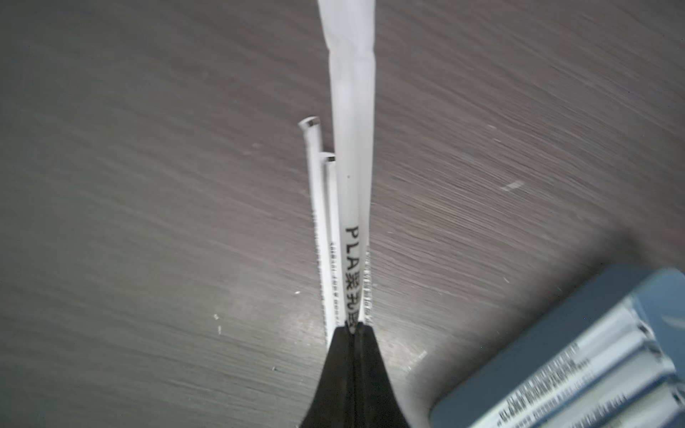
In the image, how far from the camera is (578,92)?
23.4cm

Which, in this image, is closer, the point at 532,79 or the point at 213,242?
the point at 213,242

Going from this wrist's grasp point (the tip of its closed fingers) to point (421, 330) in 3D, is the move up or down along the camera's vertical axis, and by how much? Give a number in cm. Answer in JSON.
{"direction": "down", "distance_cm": 5.7}

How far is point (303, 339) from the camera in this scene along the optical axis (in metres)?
0.208

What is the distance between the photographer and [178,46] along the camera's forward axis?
0.184 meters

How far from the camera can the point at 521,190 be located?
23.0 centimetres

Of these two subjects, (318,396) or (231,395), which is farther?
(231,395)

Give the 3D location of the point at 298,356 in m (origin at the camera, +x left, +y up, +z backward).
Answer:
(0.042, -0.122, -0.208)

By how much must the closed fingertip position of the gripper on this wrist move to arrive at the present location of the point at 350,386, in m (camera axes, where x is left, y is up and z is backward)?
(-0.001, 0.004, 0.029)

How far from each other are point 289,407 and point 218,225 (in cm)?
16.1

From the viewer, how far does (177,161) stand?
188 mm

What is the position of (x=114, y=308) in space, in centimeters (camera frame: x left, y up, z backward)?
(18.2, -7.4, -18.7)

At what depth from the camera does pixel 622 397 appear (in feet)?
0.798

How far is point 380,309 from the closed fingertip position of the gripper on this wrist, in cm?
13.1

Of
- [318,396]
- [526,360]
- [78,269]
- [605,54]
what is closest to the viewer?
[318,396]

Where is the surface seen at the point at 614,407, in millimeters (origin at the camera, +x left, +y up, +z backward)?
(-271, -191, -242)

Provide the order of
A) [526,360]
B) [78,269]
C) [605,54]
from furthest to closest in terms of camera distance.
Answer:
[605,54] → [526,360] → [78,269]

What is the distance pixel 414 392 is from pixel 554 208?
0.216 metres

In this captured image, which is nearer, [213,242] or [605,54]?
[213,242]

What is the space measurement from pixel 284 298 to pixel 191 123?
0.500ft

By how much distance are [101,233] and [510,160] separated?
0.352m

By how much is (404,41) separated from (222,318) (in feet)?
0.886

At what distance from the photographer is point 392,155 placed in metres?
0.212

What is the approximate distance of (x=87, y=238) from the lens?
182mm

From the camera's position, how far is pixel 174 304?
19.3cm

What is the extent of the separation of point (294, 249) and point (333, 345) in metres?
0.127

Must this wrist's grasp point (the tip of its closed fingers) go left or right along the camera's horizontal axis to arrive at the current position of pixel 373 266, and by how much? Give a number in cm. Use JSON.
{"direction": "right", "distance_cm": 2.3}
